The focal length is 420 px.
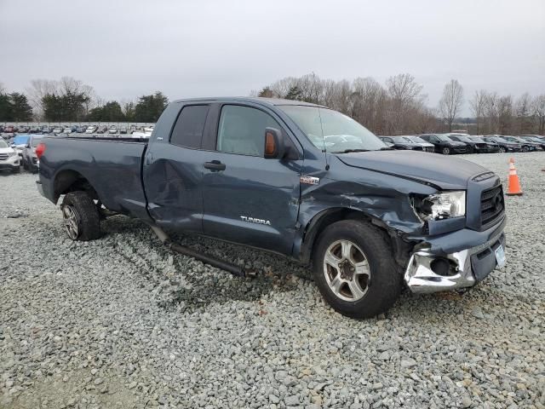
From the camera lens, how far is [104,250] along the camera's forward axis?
217 inches

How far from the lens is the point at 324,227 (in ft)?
12.2

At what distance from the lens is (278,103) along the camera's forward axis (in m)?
4.19

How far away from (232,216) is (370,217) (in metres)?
1.39

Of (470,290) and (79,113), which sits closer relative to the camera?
(470,290)

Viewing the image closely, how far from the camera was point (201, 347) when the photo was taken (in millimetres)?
3234

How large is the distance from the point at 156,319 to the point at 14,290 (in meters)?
1.77

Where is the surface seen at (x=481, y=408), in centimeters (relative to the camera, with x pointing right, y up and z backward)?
(126, -123, -250)

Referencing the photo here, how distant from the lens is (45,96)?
2945 inches

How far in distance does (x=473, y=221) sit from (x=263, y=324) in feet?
6.21

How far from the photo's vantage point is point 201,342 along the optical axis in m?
3.29

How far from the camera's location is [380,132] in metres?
60.8

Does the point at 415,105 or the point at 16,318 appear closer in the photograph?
the point at 16,318

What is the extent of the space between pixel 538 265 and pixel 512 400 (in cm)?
262

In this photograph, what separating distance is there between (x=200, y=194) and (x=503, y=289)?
316 cm

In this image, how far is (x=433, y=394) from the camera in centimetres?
264

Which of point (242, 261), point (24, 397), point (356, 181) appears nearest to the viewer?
point (24, 397)

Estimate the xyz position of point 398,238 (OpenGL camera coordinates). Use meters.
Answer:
(0.97, -0.26, -3.21)

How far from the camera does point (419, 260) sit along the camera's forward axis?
3.13 metres

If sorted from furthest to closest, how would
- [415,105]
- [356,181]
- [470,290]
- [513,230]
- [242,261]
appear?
[415,105] → [513,230] → [242,261] → [470,290] → [356,181]

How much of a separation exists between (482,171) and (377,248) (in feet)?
4.11

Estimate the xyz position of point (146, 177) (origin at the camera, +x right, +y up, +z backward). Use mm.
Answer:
(-1459, 311, -4828)
